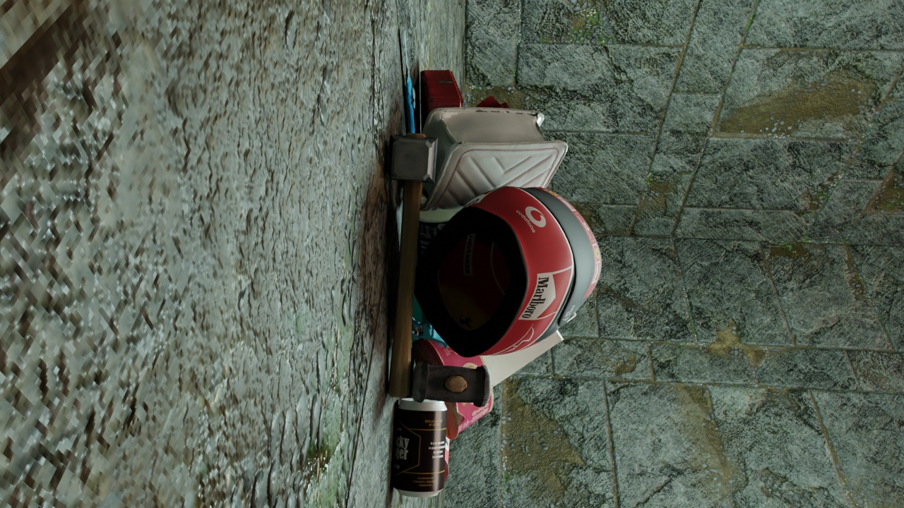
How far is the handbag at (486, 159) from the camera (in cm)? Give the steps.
Edge pixels: (436, 151), (566, 151)
Physical span parallel to the image plane ≈ 18.2 cm
Span in pixels = 566 − 436 = 130 px
Focal length ≈ 650 px
Depth = focal length × physical span ÷ span in pixels = 650 × 18.2 ÷ 130 = 91.0 cm
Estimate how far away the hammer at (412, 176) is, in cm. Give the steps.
Edge pixels: (415, 133), (390, 396)
Physical span parallel to the image plane ≈ 32.2 cm
Span in pixels = √((415 − 390)² + (396 − 133)²) = 264 px
Depth = focal length × physical span ÷ span in pixels = 650 × 32.2 ÷ 264 = 79.3 cm
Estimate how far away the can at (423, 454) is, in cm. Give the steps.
Edge pixels: (424, 400), (420, 497)
Physical span parallel to the image plane ≈ 13.8 cm
Span in pixels = √((424 − 420)² + (497 − 400)²) = 97 px
Depth = focal length × physical span ÷ span in pixels = 650 × 13.8 ÷ 97 = 92.5 cm
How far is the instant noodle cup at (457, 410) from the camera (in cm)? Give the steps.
Edge pixels: (415, 340), (457, 437)
Physical span parallel to the image plane ≈ 17.7 cm
Span in pixels = √((457 − 415)² + (437 − 340)²) = 106 px
Depth = focal length × physical span ÷ span in pixels = 650 × 17.7 ÷ 106 = 108.5 cm
